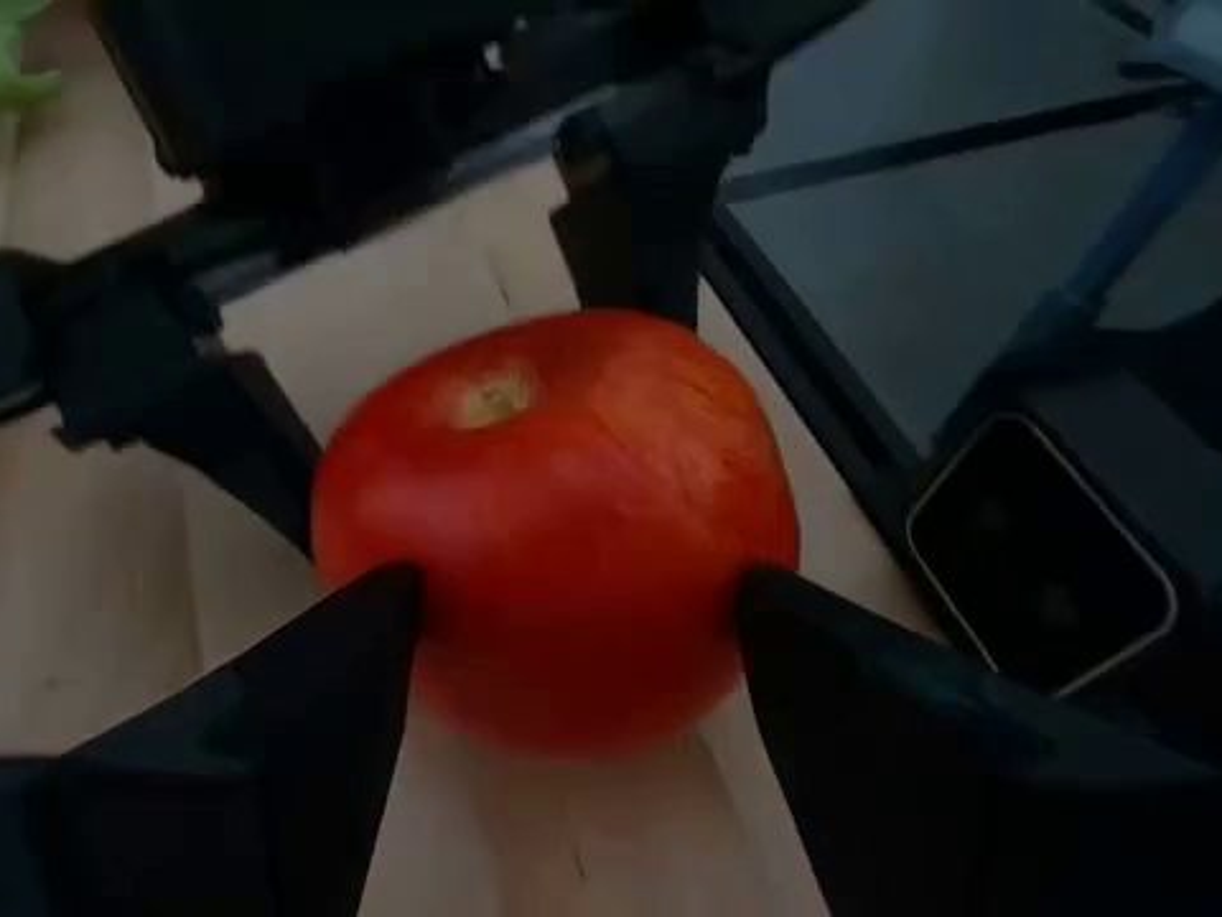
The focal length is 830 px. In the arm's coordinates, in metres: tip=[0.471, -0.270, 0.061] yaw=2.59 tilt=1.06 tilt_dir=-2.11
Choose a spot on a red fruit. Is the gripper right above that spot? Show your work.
Red fruit: at (556, 469)
Spot straight below the gripper: (591, 609)
Offset right in the picture ~ -0.004 m
Offset up in the picture ~ 0.009 m
Picture right, in the arm's axes = (cos(yaw), sin(yaw)) = (cos(2.59), sin(2.59)) = (-0.852, 0.524)
Picture up, in the arm's axes = (-sin(yaw), cos(yaw)) = (-0.524, -0.852)
Move = offset right * picture right + offset up * picture up = -0.004 * (-0.852, 0.524) + 0.009 * (-0.524, -0.852) = (-0.001, -0.010) m
New position = tip + move = (0.471, -0.270) + (-0.001, -0.010) = (0.470, -0.280) m
Distance to move = sqrt((-0.001)**2 + (-0.010)**2) = 0.010 m
Lined up (within 0.02 m)? 0.010 < 0.02, so yes
